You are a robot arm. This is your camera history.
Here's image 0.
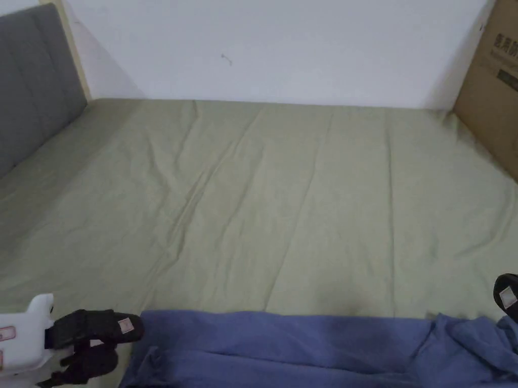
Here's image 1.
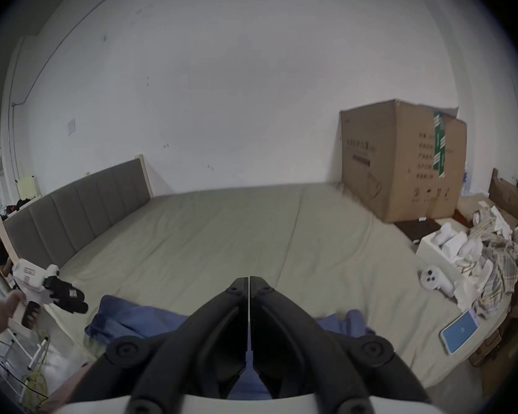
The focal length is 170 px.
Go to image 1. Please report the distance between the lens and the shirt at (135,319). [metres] The depth of the shirt at (135,319) is 0.295 m.
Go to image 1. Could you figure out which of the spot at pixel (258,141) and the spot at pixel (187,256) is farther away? Depth comparison of the spot at pixel (258,141) and the spot at pixel (187,256): the farther is the spot at pixel (258,141).
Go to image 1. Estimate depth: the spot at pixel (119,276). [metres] The spot at pixel (119,276) lies at roughly 0.448 m from the camera.
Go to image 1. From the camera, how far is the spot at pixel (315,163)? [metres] Seen from the camera, the spot at pixel (315,163) lies at a depth of 1.135 m.
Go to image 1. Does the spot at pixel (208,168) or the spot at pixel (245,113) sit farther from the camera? From the camera's viewpoint, the farther of the spot at pixel (208,168) and the spot at pixel (245,113) is the spot at pixel (208,168).
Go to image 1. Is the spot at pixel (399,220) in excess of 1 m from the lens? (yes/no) No
